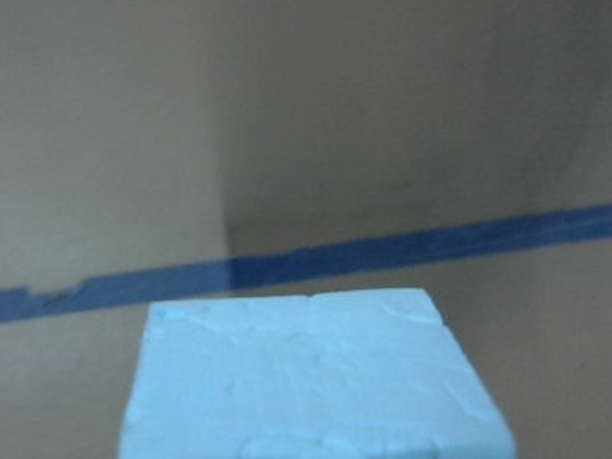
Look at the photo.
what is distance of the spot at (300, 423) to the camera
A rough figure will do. It's 11 centimetres away.
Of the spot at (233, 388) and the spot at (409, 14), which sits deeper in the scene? The spot at (409, 14) is further away.
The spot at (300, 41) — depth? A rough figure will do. Estimated at 18 centimetres.
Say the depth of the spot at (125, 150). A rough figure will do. 19 centimetres, roughly.
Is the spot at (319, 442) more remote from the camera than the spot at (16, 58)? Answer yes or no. No.
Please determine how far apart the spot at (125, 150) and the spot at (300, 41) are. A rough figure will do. Looks like 5 centimetres.
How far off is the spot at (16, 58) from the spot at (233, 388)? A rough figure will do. About 11 centimetres, straight-line.
